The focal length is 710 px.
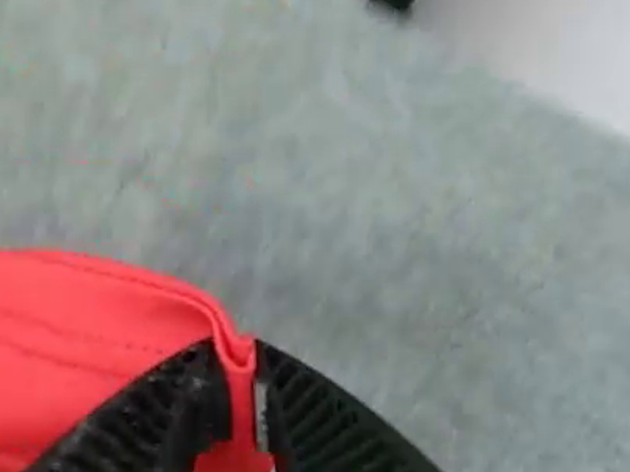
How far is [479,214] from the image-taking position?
1.322 feet

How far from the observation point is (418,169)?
0.395 meters

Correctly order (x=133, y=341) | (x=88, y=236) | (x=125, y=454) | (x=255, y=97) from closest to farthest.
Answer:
1. (x=125, y=454)
2. (x=133, y=341)
3. (x=88, y=236)
4. (x=255, y=97)

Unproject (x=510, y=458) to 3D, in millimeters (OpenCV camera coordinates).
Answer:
(102, 116, 374)

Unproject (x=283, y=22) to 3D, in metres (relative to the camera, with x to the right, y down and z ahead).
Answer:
(-0.017, -0.114, 0.384)

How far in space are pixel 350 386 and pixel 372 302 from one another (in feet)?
0.147

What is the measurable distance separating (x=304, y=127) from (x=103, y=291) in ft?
0.736

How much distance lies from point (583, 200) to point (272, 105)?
0.199 m

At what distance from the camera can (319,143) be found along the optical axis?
37.5cm

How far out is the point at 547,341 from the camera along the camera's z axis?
0.401 m

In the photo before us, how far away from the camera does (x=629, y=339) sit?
42.4cm

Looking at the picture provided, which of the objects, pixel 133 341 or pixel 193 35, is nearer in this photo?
pixel 133 341

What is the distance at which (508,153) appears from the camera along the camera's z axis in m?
0.421

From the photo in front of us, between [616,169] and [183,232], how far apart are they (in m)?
0.276

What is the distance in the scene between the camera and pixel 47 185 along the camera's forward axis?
31.6cm

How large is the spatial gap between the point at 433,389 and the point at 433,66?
0.601 feet

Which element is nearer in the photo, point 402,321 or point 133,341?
point 133,341

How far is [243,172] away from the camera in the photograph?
0.354 meters

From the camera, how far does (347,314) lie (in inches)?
14.05

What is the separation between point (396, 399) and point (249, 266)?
0.327 ft

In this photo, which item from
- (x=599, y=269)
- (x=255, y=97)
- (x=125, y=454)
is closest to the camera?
(x=125, y=454)

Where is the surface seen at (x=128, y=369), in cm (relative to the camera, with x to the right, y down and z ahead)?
(-4.4, 3.2, 16.6)

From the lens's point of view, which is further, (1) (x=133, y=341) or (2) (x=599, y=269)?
(2) (x=599, y=269)
